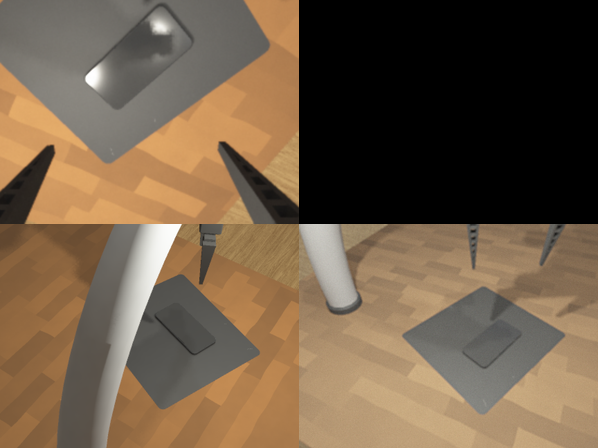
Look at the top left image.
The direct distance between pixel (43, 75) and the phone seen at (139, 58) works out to 133mm.
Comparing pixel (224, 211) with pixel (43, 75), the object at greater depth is pixel (224, 211).
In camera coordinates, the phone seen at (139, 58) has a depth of 330mm.
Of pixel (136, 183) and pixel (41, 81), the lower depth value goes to pixel (41, 81).
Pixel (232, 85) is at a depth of 363mm.
